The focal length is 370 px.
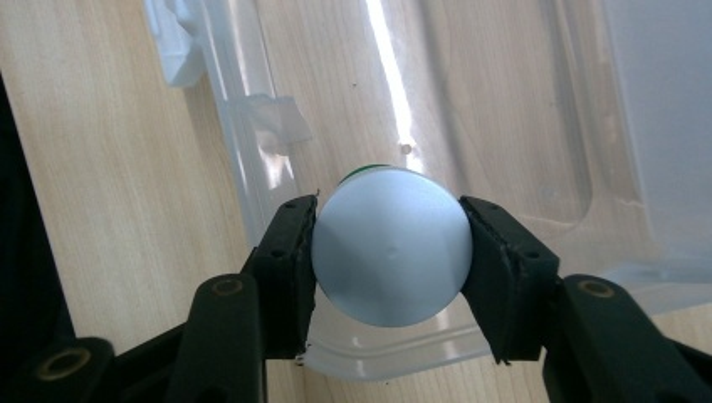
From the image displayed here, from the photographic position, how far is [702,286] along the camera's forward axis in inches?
8.98

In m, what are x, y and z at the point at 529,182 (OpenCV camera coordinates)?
(0.106, -0.012, 0.222)

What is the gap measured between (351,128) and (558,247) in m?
0.146

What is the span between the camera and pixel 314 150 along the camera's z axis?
0.217 meters

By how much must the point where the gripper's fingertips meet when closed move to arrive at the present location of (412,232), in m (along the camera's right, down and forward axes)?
(0.005, 0.001, -0.025)

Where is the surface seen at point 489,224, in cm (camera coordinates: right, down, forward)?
(3.1, 0.5, 8.5)

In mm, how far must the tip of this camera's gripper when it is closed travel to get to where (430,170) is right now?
116

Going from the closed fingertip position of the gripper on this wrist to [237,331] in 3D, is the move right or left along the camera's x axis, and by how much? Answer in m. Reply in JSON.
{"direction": "left", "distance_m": 0.027}

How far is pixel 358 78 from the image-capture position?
21.6 cm

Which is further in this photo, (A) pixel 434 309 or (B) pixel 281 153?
(B) pixel 281 153

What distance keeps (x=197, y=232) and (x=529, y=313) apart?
0.194 m

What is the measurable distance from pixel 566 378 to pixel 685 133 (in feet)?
0.794

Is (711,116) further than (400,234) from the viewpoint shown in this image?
Yes

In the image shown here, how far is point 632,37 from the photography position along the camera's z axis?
221 millimetres

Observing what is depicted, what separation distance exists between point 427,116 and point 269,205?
0.354 feet

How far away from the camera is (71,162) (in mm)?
214

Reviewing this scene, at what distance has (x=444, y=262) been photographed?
88 millimetres

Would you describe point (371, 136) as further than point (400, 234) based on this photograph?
Yes

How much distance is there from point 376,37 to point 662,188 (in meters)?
0.199

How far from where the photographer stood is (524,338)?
7.4 centimetres

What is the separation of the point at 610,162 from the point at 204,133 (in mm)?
247

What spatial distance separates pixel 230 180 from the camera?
0.711 ft

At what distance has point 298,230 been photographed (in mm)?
83

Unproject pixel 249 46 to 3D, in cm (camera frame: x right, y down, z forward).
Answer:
(-6.2, -9.1, 21.3)

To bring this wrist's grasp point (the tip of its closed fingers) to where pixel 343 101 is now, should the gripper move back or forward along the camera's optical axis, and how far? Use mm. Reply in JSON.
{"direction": "forward", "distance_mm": 104}
